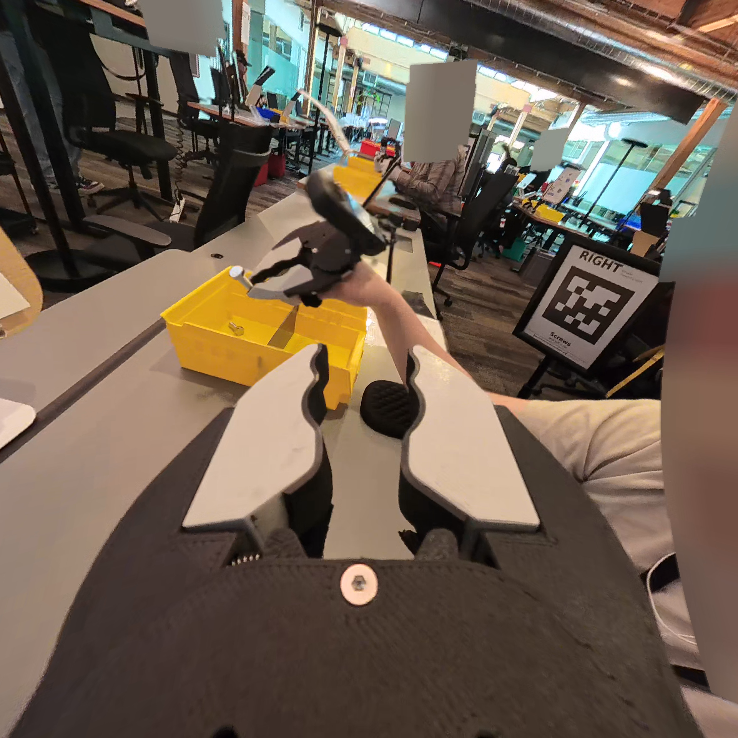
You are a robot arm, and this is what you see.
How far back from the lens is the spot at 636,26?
398.3 centimetres.
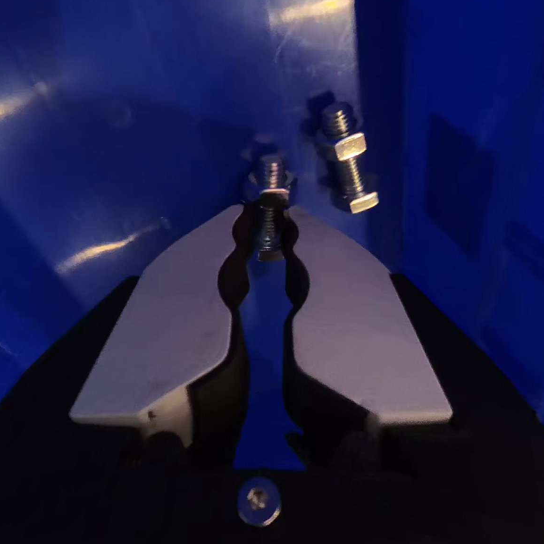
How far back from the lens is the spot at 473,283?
13.0 centimetres.
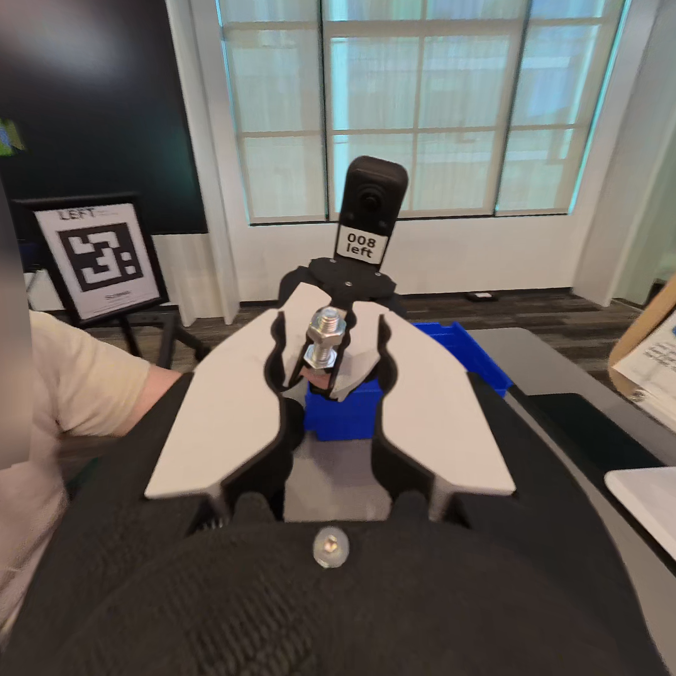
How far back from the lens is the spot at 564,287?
321.3 centimetres.
